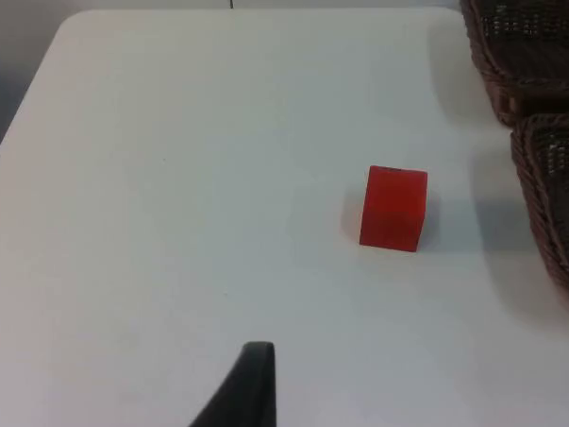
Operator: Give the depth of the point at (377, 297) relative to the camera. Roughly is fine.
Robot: Close to 46 cm.
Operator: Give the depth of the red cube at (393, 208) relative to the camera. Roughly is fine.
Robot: Close to 46 cm.
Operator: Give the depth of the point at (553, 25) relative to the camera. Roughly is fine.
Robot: Close to 65 cm.
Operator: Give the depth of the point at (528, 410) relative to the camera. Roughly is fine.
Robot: Close to 40 cm.
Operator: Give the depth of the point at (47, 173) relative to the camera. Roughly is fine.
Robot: Close to 56 cm.
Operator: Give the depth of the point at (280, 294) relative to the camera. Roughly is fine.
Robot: Close to 46 cm.
